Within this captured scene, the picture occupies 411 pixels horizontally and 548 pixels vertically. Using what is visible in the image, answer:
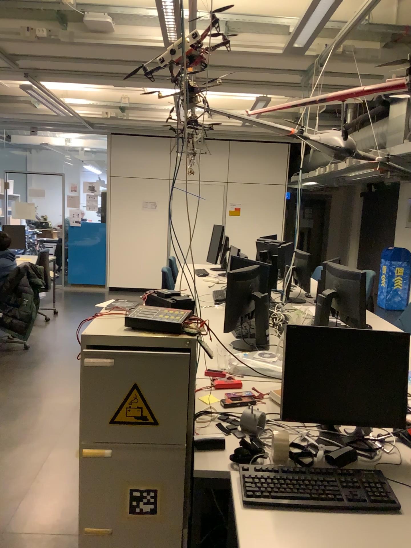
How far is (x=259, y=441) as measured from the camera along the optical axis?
1596 mm

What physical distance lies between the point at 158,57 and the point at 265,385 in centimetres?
294

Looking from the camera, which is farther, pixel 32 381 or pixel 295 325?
pixel 32 381

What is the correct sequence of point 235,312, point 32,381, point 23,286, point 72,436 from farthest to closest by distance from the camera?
point 23,286 > point 32,381 > point 72,436 > point 235,312

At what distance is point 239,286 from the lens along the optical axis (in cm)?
272

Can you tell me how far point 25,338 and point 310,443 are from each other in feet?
12.8

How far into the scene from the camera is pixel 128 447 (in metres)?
1.60

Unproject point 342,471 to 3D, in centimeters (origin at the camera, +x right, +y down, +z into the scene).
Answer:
(43, 64, 143)

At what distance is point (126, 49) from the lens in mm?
3811

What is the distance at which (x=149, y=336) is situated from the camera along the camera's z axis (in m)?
1.63

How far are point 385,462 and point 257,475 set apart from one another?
19.2 inches

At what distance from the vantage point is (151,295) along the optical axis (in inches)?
79.6

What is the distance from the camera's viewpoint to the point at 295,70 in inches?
156

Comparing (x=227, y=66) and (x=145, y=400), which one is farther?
(x=227, y=66)

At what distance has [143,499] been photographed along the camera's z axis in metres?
1.63

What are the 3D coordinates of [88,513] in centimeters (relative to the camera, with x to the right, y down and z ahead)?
(-42, 89, 165)

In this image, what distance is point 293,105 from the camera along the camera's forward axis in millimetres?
1920

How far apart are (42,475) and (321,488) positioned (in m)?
1.85

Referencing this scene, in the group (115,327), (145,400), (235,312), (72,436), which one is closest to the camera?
(145,400)

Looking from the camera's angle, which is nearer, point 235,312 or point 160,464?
point 160,464

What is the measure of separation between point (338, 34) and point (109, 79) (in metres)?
2.14

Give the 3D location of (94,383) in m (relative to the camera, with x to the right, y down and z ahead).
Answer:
(-0.38, 0.40, 1.58)

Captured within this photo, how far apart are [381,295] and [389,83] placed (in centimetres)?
260
